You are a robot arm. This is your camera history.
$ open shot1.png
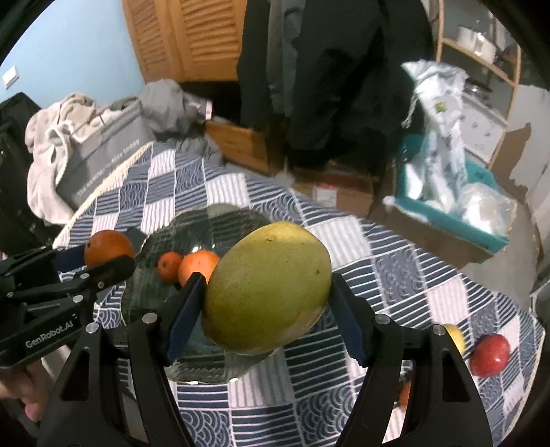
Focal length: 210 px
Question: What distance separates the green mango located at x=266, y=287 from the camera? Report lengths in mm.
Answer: 84

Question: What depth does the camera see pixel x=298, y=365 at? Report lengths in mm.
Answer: 189

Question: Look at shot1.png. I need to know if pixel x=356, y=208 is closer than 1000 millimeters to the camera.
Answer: Yes

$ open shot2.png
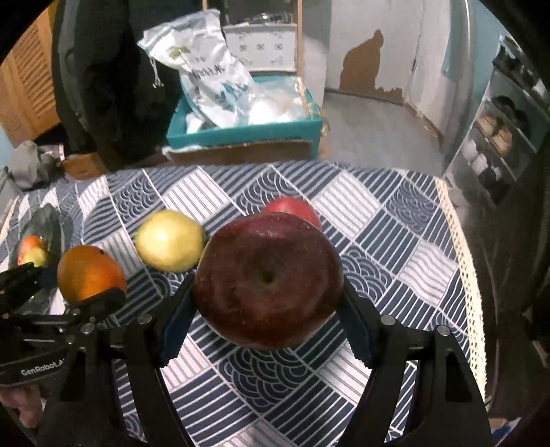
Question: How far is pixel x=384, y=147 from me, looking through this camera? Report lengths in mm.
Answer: 929

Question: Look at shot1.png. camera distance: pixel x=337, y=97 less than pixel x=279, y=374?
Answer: No

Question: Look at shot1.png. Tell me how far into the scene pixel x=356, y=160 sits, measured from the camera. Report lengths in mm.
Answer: 682

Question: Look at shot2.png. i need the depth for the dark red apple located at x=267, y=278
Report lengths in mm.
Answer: 86

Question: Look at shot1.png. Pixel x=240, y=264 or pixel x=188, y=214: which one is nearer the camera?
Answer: pixel x=240, y=264

